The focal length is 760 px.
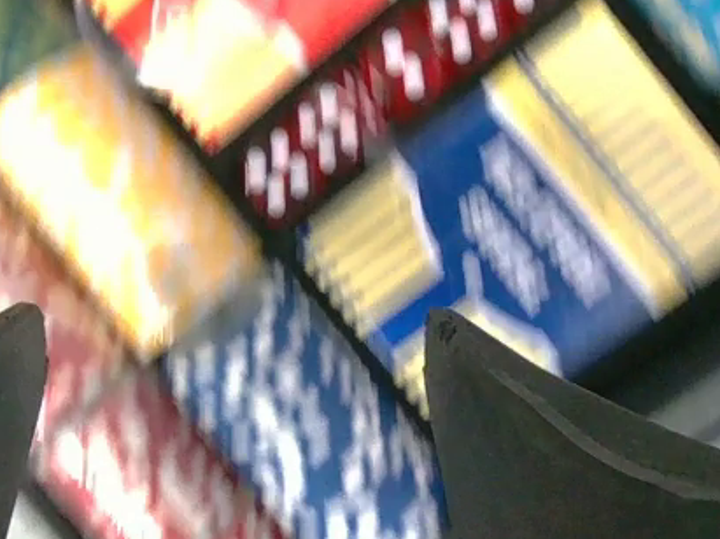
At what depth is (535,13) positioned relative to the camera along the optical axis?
0.590 ft

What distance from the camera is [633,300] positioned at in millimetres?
190

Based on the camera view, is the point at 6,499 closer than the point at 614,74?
Yes

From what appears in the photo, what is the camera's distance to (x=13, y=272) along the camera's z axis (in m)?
0.18

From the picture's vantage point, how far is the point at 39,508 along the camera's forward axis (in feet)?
0.65

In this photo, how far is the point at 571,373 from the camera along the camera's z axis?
19.4 centimetres

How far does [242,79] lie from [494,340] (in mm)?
95

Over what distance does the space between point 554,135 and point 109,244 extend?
0.354 ft

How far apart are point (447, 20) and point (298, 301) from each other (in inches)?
3.00

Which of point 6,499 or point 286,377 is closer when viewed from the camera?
point 6,499

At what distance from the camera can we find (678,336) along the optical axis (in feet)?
0.62

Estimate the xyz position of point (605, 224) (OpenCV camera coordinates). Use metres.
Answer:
(0.057, -0.011, 0.187)

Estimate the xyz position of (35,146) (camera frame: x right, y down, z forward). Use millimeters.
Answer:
(-77, -29, 171)

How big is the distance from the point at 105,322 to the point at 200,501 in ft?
0.17

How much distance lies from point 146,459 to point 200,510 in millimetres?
19

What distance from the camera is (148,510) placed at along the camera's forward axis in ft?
0.61

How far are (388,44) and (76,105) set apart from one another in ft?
0.25

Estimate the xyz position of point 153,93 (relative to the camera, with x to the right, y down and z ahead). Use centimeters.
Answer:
(-5.1, -4.4, 18.1)

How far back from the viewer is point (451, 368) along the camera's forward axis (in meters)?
0.13

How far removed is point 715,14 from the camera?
166 mm
